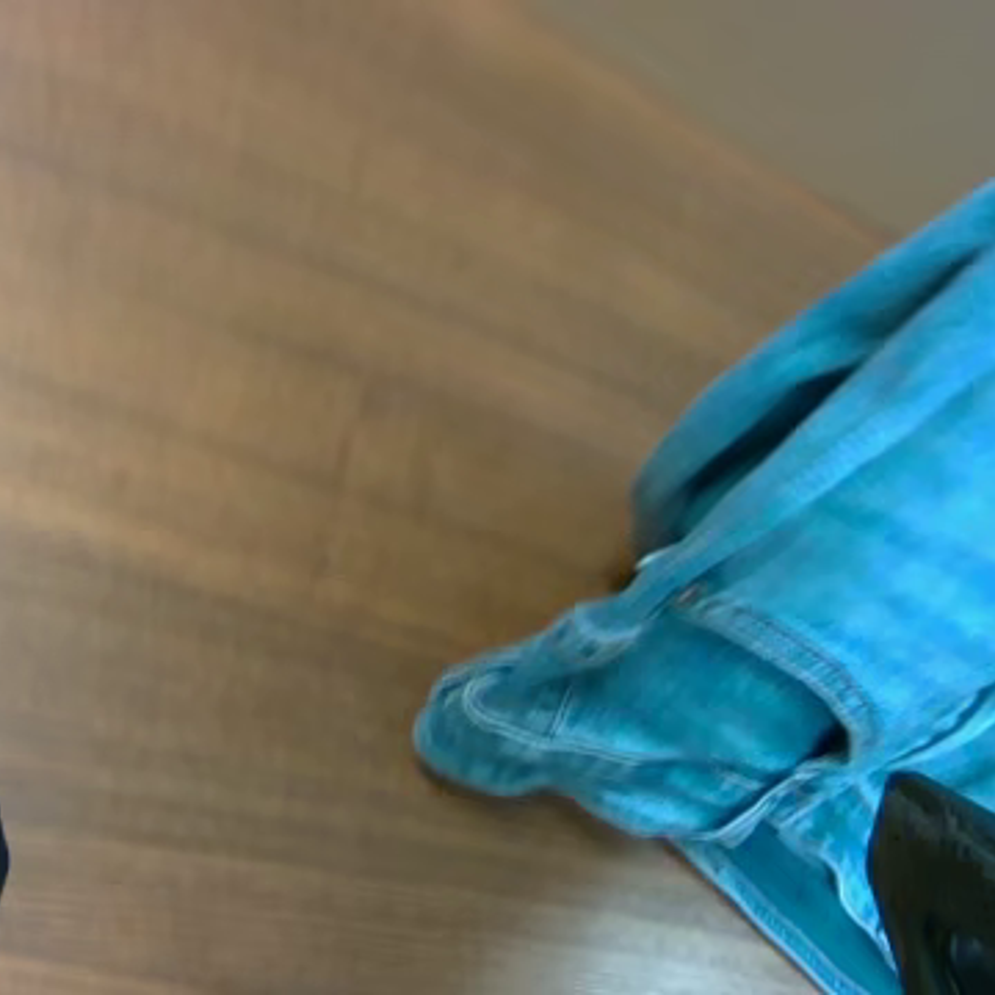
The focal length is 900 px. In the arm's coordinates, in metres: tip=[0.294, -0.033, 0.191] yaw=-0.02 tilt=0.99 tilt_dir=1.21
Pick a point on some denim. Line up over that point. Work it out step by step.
Denim: at (974, 590)
Spot straight below the gripper: (118, 882)
Gap right in the picture ~ 0.199 m
Gap up in the picture ~ 0.078 m
Picture right, in the arm's axes = (cos(yaw), sin(yaw)) = (cos(-0.02), sin(-0.02)) = (1.000, -0.020)
Picture up, in the arm's axes = (-sin(yaw), cos(yaw)) = (0.020, 1.000)
Move = gap right * picture right + gap up * picture up = 0.199 * (1.000, -0.020) + 0.078 * (0.020, 1.000) = (0.201, 0.074) m
Target = tip + move = (0.294, -0.033) + (0.201, 0.074) = (0.495, 0.041) m
Length of the move = sqrt(0.201**2 + 0.074**2) = 0.214 m
Lined up already (within 0.02 m)? 0.214 >= 0.02, so no
